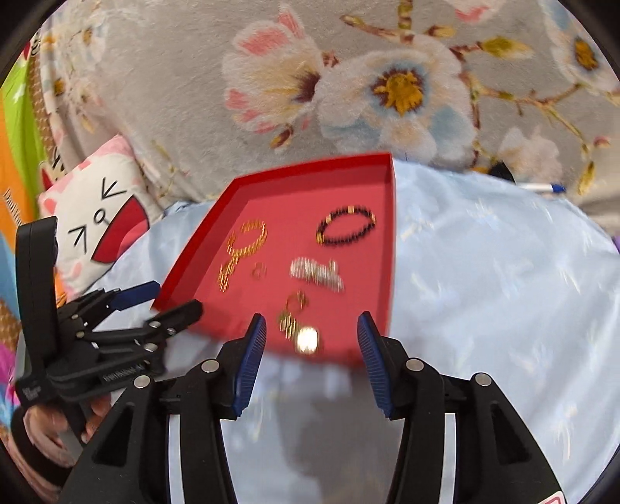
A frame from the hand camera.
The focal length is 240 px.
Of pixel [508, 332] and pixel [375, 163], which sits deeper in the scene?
pixel [375, 163]
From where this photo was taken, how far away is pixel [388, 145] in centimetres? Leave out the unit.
30.9
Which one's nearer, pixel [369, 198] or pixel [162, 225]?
pixel [369, 198]
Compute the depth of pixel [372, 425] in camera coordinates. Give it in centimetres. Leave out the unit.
13.9
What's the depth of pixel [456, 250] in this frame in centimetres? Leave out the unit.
21.1
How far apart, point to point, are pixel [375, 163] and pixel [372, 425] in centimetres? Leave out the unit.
28.0
